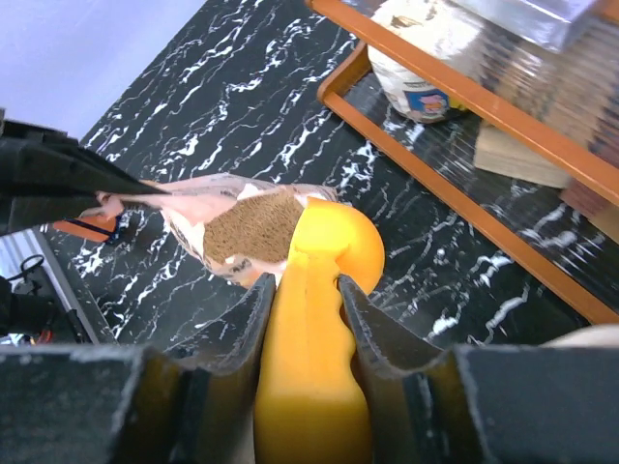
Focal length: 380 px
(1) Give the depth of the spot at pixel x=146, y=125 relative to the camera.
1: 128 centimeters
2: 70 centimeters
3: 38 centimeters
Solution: 2
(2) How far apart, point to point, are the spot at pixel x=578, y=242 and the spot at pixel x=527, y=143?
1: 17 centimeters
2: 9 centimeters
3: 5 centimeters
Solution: 1
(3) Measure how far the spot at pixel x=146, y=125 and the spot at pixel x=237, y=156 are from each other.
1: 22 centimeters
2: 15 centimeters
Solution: 1
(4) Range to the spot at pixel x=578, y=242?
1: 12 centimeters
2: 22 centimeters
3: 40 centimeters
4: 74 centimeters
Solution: 3
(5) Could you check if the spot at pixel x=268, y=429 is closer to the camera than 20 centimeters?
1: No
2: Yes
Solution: 2
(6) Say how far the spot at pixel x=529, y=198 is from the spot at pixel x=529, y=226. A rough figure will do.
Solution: 3 centimeters.
